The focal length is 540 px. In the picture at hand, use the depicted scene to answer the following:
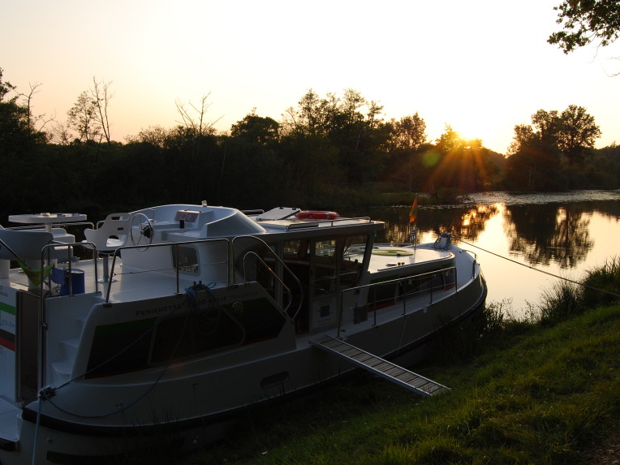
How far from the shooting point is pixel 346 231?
27.2ft

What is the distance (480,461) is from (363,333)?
4.42 metres

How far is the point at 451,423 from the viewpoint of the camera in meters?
4.82

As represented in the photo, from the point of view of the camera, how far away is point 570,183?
7385cm

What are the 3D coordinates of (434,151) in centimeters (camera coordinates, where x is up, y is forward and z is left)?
(1126, 7489, -1730)

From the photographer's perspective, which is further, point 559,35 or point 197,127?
point 197,127

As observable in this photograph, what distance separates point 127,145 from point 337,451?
35.9 m

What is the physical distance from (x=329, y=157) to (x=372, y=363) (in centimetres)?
4114

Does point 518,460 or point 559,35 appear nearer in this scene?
point 518,460

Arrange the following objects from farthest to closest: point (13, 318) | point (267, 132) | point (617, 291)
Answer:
point (267, 132)
point (617, 291)
point (13, 318)

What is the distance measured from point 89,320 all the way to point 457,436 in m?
3.82

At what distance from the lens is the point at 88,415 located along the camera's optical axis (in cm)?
579

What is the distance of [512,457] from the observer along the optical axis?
159 inches

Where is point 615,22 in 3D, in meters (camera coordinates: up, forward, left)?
(3.50, 8.91, -5.08)

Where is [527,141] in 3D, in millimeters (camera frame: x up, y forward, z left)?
(12140, 71679, -28986)

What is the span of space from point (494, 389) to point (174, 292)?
381 centimetres

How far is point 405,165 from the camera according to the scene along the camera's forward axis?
72005 millimetres

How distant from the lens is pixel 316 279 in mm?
8062

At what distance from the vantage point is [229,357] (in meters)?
6.77

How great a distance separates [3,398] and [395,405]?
4.78 metres

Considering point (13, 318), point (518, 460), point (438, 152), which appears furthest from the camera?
point (438, 152)

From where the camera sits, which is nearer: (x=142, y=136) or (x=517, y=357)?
(x=517, y=357)

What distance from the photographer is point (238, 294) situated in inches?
267
